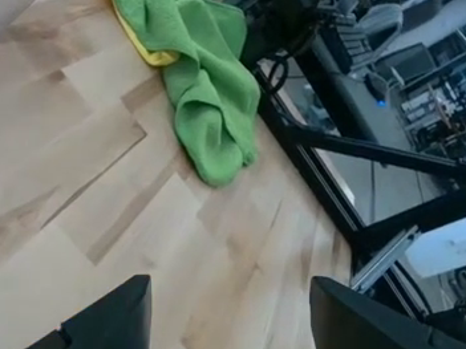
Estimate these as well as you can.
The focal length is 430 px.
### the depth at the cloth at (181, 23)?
About 464 mm.

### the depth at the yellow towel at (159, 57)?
About 461 mm.

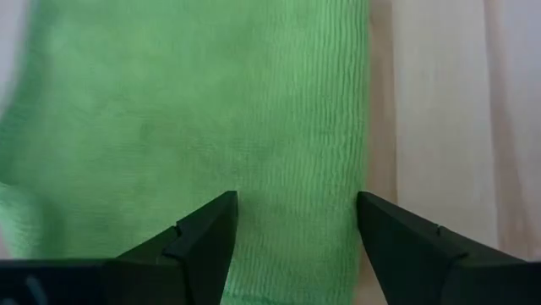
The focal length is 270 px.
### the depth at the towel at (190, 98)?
About 121 mm.

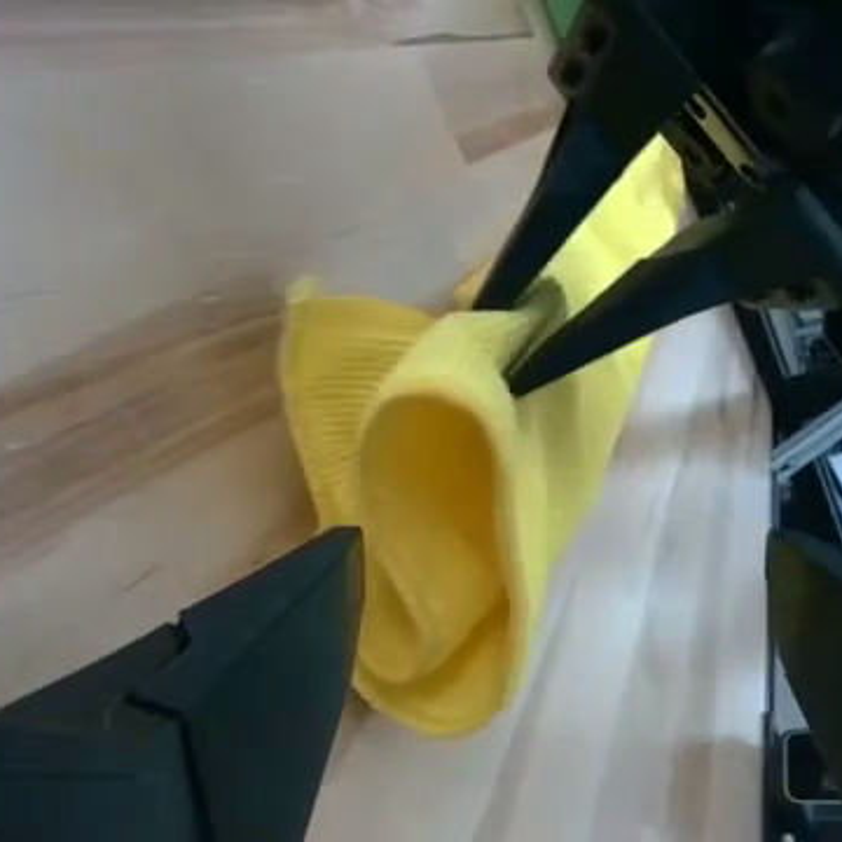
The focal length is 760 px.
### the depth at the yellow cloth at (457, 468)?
About 139 mm.

